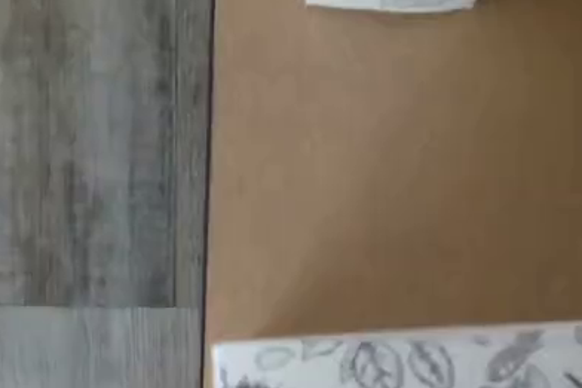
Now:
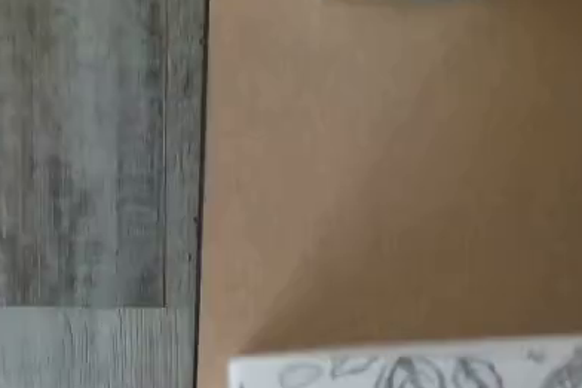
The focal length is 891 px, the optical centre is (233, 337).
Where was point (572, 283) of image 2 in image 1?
[561, 282]
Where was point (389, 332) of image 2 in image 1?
[386, 329]
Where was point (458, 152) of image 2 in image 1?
[451, 157]
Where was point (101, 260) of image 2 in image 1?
[114, 262]
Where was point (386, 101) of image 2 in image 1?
[383, 110]
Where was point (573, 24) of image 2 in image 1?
[562, 35]
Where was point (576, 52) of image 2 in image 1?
[565, 62]
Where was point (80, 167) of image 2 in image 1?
[95, 173]
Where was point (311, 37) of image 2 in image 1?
[311, 50]
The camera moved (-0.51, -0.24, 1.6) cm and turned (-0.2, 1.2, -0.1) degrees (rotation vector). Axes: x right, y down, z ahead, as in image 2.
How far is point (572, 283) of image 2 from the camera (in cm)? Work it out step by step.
Same point in image 1: (561, 282)
Lens distortion: small
With the camera's turn undone = (561, 282) rotated by (0.2, -1.2, 0.1) degrees = (540, 280)
Disparity in x = 540 − 572 = -32 px
Pixels from centre = 540 − 233 = 307 px
Depth = (focal length × move right − pixels from centre × move ahead) ÷ disparity = (891 × (-0.51) − 307 × 1.6) ÷ (-32) = (-454.41 − 491.2) ÷ (-32) = -945.61 ÷ (-32) = 29.6 cm
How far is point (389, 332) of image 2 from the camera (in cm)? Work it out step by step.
Same point in image 1: (386, 329)
Lens distortion: small
With the camera's turn undone = (386, 329) rotated by (0.2, -1.2, 0.1) degrees = (367, 326)
Disparity in x = 367 − 389 = -22 px
Pixels from centre = 367 − 233 = 134 px
Depth = (focal length × move right − pixels from centre × move ahead) ÷ disparity = (891 × (-0.51) − 134 × 1.6) ÷ (-22) = (-454.41 − 214.4) ÷ (-22) = -668.81 ÷ (-22) = 30.4 cm
